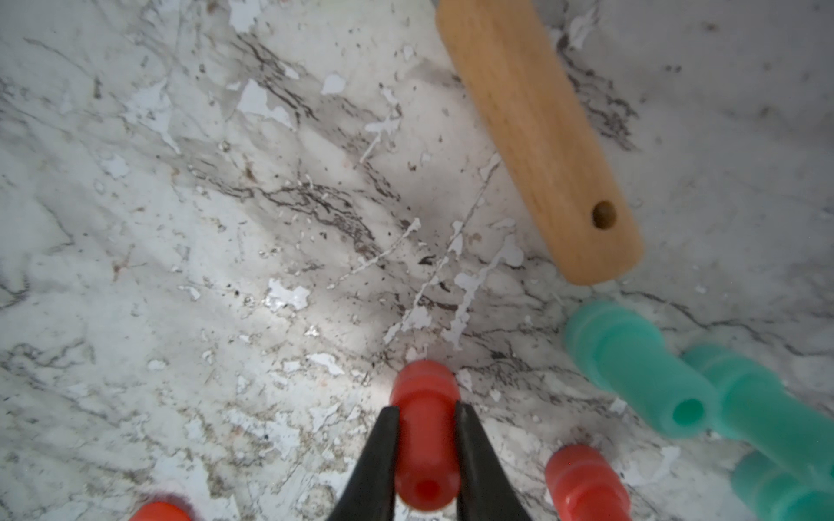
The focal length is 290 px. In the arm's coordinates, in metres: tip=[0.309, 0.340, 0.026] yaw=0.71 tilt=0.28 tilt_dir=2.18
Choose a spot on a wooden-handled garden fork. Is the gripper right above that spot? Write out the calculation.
Wooden-handled garden fork: at (542, 135)
Spot straight below the gripper: (421, 425)
Offset right in the image ≈ 0.029 m
Offset up in the image ≈ 0.082 m
Image right, in the arm's axes = (cos(yaw), sin(yaw)) = (cos(0.71), sin(0.71)) = (0.758, 0.652)
Image up, in the arm's axes = (-sin(yaw), cos(yaw)) = (-0.652, 0.758)
Move = offset right × image right + offset up × image up = 0.029 × (0.758, 0.652) + 0.082 × (-0.652, 0.758) = (-0.031, 0.081) m
New position = tip + move = (0.309, 0.340) + (-0.031, 0.081) = (0.278, 0.421) m
Length of the move = √((-0.031)² + 0.081²) = 0.087 m
Lined up (within 0.02 m)? 0.087 ≥ 0.02, so no
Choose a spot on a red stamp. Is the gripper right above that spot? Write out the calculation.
Red stamp: at (424, 456)
Spot straight below the gripper: (421, 425)
Offset right in the image ≈ -0.001 m
Offset up in the image ≈ 0.007 m (as if seen from straight overhead; perspective puts the point's pixel below the landing spot)
Image right, in the arm's axes = (cos(yaw), sin(yaw)) = (cos(0.71), sin(0.71)) = (0.758, 0.652)
Image up, in the arm's axes = (-sin(yaw), cos(yaw)) = (-0.652, 0.758)
Move = offset right × image right + offset up × image up = -0.001 × (0.758, 0.652) + 0.007 × (-0.652, 0.758) = (-0.005, 0.005) m
New position = tip + move = (0.309, 0.340) + (-0.005, 0.005) = (0.304, 0.345) m
Length of the move = √((-0.005)² + 0.005²) = 0.007 m
Lined up (within 0.02 m)? 0.007 < 0.02, so yes
